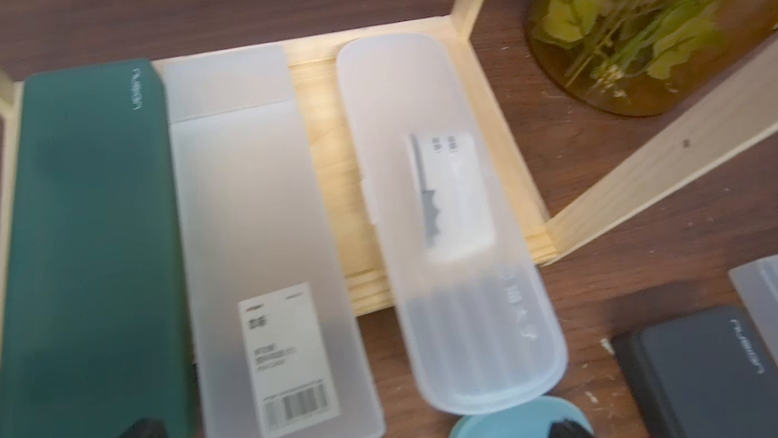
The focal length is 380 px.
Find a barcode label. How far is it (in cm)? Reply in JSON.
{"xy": [296, 401], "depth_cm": 15.9}
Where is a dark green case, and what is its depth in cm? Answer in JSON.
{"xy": [98, 364], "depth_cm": 16.0}
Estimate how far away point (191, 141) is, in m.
0.208
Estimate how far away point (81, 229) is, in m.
0.181
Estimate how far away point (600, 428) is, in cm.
21.1
